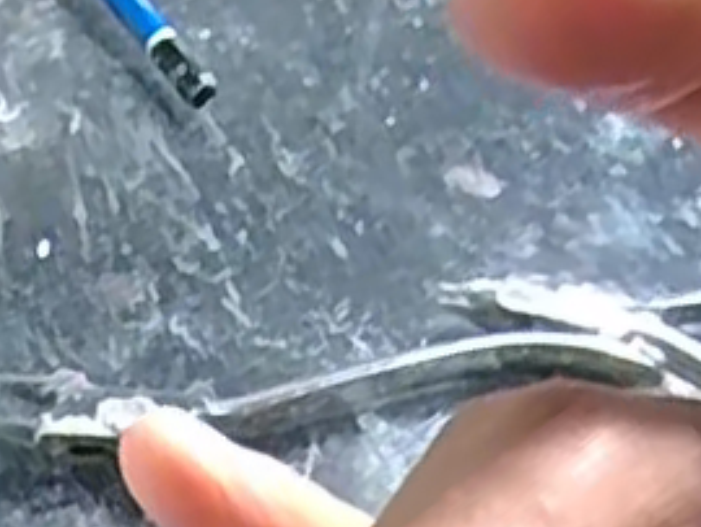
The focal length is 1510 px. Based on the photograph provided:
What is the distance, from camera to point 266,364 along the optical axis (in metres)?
0.28

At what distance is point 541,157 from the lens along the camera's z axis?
33.4cm

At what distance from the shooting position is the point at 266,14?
357 mm

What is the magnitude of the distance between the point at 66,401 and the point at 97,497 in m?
0.02

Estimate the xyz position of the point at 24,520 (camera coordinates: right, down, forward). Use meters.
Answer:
(-0.055, 0.043, 0.251)

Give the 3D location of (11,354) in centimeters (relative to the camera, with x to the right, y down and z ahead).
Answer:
(-6.2, 1.7, 27.3)

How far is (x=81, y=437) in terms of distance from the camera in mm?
252

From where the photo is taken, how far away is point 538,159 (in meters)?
0.33

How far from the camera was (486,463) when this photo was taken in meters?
0.10

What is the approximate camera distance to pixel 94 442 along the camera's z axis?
25.3 centimetres

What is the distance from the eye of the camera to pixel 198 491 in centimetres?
13.3

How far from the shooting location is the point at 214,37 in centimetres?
34.6

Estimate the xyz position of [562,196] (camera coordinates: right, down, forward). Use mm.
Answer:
(45, -14, 326)

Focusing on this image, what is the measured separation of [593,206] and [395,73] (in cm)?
5.6
